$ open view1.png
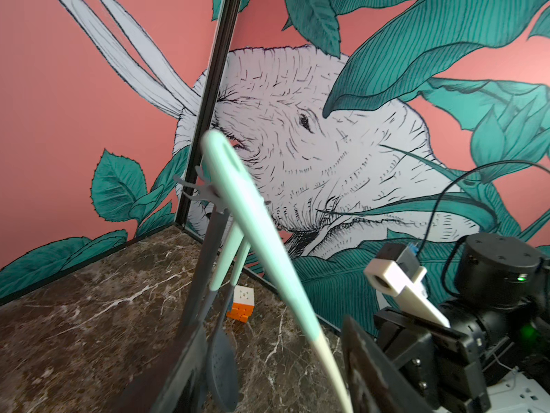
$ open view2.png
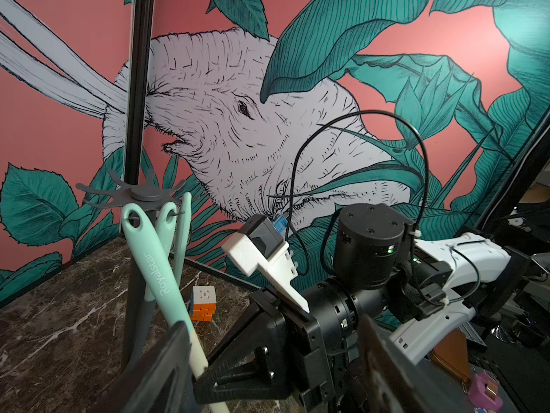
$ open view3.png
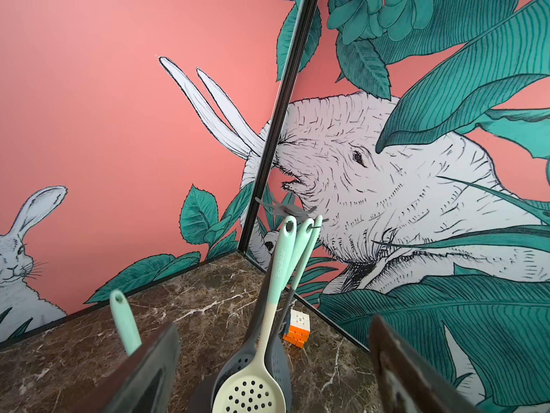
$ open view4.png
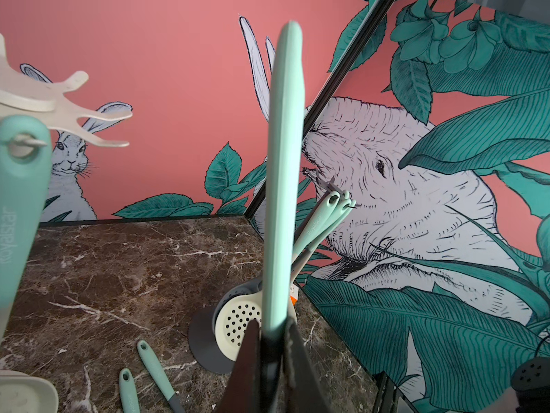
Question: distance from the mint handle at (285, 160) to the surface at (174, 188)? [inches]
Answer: 27.9 inches

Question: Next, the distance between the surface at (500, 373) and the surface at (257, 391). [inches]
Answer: 35.0 inches

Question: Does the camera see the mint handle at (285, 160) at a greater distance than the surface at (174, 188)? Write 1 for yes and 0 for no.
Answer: 0

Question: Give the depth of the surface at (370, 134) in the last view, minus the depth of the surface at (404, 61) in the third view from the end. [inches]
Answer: 10.1 inches

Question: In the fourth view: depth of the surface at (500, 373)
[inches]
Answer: 24.5 inches

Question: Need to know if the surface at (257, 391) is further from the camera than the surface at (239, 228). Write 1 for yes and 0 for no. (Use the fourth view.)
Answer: 0

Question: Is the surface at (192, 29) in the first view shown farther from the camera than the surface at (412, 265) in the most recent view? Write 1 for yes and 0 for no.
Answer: 0

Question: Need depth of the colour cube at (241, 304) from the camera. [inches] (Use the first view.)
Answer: 22.9 inches

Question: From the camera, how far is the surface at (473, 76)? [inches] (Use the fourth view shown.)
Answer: 25.0 inches

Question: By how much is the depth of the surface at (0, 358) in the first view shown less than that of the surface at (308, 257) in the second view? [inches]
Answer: 14.8 inches

